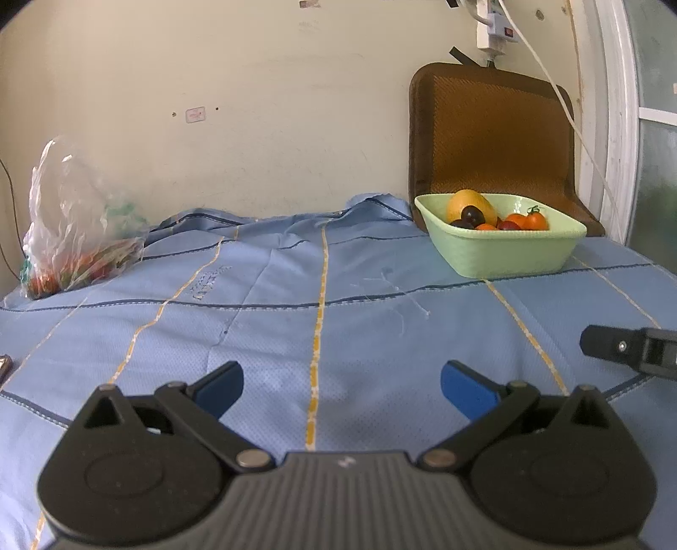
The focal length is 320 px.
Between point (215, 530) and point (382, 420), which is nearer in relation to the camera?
point (215, 530)

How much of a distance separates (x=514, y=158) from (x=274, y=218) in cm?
42.9

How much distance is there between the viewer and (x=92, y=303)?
281 millimetres

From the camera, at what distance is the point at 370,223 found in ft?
1.60

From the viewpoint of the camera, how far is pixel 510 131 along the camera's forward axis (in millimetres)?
438

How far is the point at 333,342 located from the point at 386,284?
0.09 meters

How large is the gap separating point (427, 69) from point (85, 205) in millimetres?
560

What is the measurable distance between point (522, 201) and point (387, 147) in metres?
0.23

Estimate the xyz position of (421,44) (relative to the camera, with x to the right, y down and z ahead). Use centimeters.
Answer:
(12.0, -40.0, 38.1)

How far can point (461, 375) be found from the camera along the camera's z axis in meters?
0.11

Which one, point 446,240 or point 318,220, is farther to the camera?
point 318,220

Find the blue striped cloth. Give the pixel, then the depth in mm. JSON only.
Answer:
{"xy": [295, 330], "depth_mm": 227}

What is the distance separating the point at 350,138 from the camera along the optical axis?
1.489ft

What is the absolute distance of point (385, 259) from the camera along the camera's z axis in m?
0.34

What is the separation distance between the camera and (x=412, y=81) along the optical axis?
1.300 feet

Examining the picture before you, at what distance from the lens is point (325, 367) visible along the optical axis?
18.8 cm

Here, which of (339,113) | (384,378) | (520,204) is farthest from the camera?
(339,113)

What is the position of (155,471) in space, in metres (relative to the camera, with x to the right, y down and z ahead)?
(-0.040, 0.038, 0.049)
